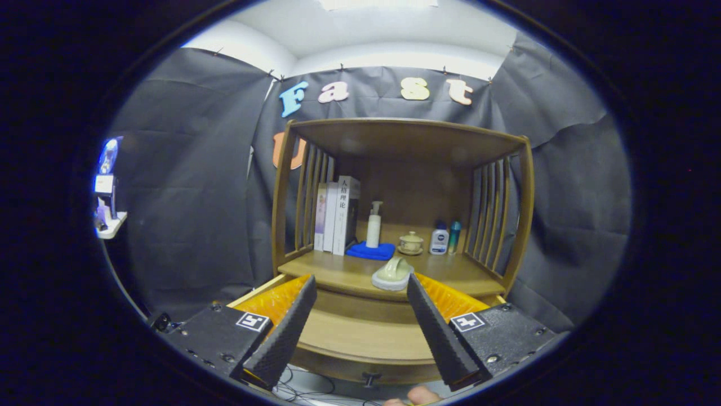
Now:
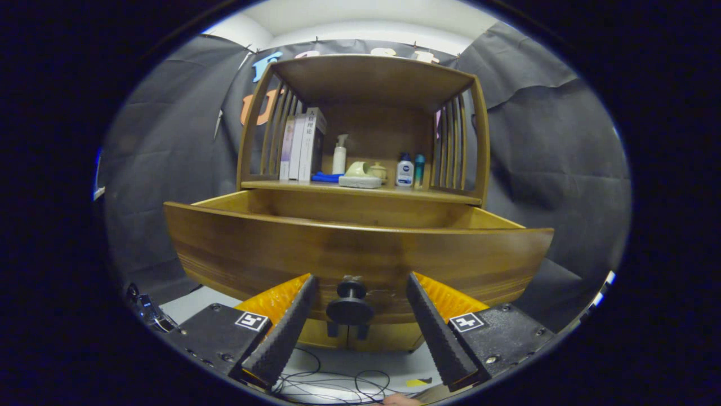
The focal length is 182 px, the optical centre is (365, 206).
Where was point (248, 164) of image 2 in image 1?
[280, 250]
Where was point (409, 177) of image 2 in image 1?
[443, 246]
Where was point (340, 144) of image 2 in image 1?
[374, 212]
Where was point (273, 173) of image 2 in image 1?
[308, 243]
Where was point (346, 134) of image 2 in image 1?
[381, 200]
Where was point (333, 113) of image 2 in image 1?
[367, 173]
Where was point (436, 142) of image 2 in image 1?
[474, 208]
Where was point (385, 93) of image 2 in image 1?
[422, 154]
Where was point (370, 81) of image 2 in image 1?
[405, 144]
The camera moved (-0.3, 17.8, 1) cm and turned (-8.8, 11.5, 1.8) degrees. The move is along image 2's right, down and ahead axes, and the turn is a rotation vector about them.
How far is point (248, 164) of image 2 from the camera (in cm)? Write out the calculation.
Match in image 1: (280, 250)
Lens distortion: too large to triangulate
Depth by eye ≈ 33.9 cm
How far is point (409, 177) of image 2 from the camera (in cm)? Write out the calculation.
Match in image 1: (443, 246)
Lens distortion: too large to triangulate
Depth by eye ≈ 64.0 cm
